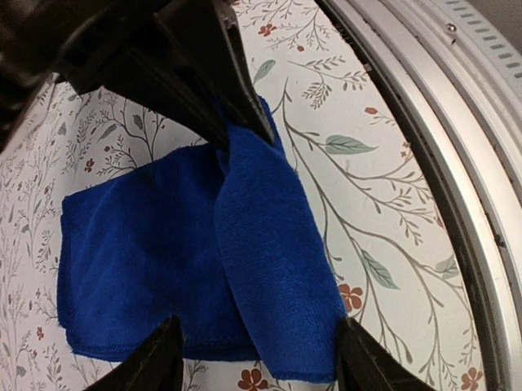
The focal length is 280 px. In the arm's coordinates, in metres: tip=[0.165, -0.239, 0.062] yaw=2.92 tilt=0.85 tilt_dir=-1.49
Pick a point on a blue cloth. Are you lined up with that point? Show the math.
Blue cloth: pixel (204, 236)
Spot straight below the gripper: (268, 328)
Offset right in the image ≈ -0.053 m
Offset up in the image ≈ 0.049 m
Image right, in the arm's axes = (cos(yaw), sin(yaw)) = (cos(2.92), sin(2.92)) = (-0.976, 0.220)
Image up, in the arm's axes = (-sin(yaw), cos(yaw)) = (-0.220, -0.976)
Move = offset right × image right + offset up × image up = -0.053 × (-0.976, 0.220) + 0.049 × (-0.220, -0.976) = (0.041, -0.059) m
Target = tip + move = (0.165, -0.239) + (0.041, -0.059) = (0.206, -0.298) m
Length of the move = √(0.041² + (-0.059)²) = 0.072 m
Lined up (within 0.02 m)? 0.072 ≥ 0.02, so no
